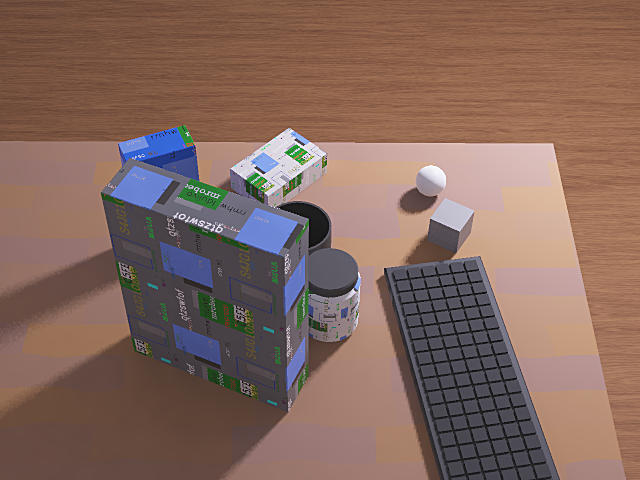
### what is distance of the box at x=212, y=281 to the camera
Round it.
1.1 m

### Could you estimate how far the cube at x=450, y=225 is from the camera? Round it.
1.4 m

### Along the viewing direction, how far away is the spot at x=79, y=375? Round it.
1.3 m

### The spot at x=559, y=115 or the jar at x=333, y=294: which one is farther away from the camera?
The spot at x=559, y=115

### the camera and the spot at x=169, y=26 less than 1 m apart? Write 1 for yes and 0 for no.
0

